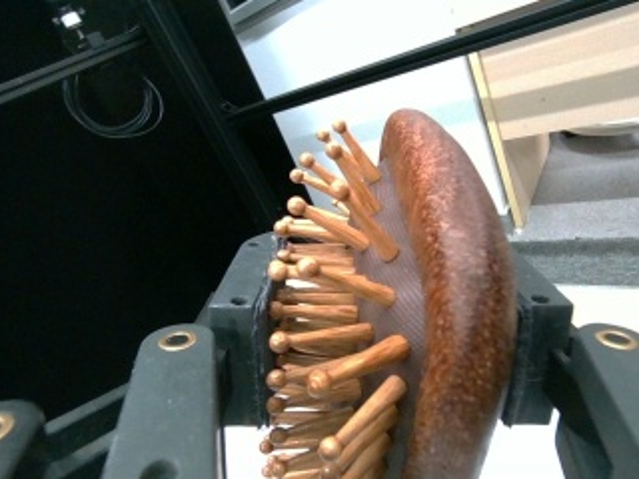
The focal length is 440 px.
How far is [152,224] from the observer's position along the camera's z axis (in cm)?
138.3

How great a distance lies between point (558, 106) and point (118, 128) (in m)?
1.256

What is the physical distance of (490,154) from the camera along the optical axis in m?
1.312

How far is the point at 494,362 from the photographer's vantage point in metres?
0.062

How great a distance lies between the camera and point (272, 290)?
8.8cm

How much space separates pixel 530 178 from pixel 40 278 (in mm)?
1552

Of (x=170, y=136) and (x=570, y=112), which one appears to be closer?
(x=570, y=112)

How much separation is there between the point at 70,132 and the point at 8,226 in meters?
0.299

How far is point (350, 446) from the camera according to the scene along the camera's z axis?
0.245 ft

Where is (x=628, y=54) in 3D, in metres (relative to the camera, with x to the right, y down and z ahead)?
(0.737, -0.441, 1.002)

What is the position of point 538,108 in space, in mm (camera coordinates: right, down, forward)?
(611, -365, 1185)

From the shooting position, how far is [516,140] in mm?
1393

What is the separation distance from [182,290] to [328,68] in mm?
866

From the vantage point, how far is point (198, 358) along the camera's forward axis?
2.71 inches

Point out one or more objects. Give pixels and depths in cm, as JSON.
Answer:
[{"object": "bristle pins", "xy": [332, 300], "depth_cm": 9.4}]

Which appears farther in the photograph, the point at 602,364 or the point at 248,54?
the point at 248,54

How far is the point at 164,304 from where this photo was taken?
1418 mm
